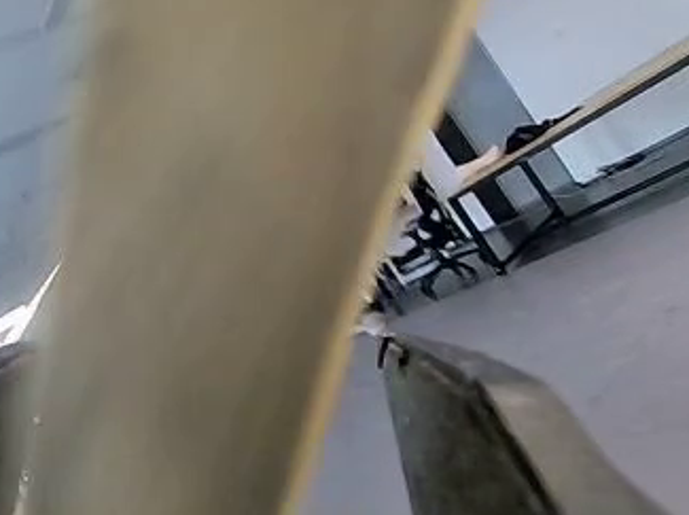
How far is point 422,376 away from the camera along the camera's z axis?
3.28 inches

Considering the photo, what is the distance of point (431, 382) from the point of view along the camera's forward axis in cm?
8.1

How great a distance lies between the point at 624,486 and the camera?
0.213ft

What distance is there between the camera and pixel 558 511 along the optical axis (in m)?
0.061

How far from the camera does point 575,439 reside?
0.226 ft

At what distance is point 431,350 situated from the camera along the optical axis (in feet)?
0.283

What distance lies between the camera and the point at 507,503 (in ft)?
0.219
